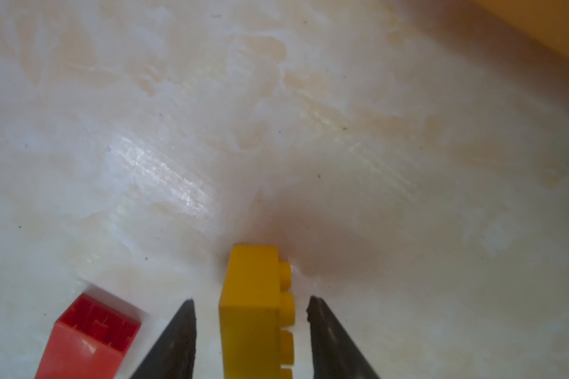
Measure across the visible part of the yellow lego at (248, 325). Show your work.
True size ≈ 2.3 cm
Edge pixels: (220, 325), (290, 325)
Apparent size = 290 - 220 = 70 px
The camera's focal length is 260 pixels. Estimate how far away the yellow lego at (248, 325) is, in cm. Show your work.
Depth = focal length * true size / apparent size = 260 * 2.3 / 70 = 8.5 cm
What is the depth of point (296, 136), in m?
0.095
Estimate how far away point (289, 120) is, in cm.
9.4
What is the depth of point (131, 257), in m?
0.114
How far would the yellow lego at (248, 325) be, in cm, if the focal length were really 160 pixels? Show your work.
Depth = focal length * true size / apparent size = 160 * 2.3 / 70 = 5.3 cm
